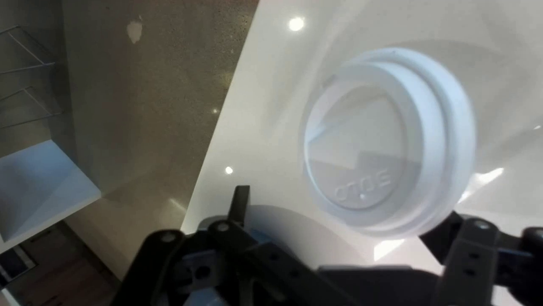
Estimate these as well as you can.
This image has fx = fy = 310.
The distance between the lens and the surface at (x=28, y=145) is three hundred fifteen centimetres.
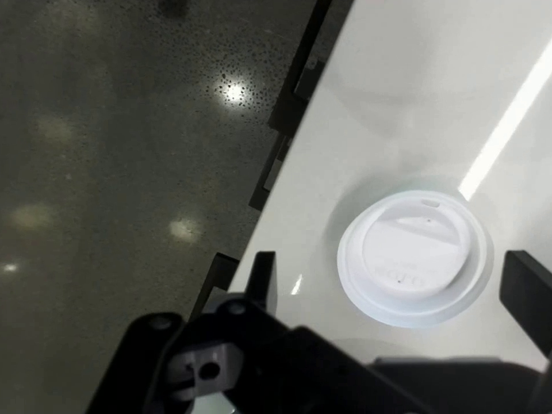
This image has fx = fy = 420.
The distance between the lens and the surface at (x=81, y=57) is one hundred eighteen centimetres.
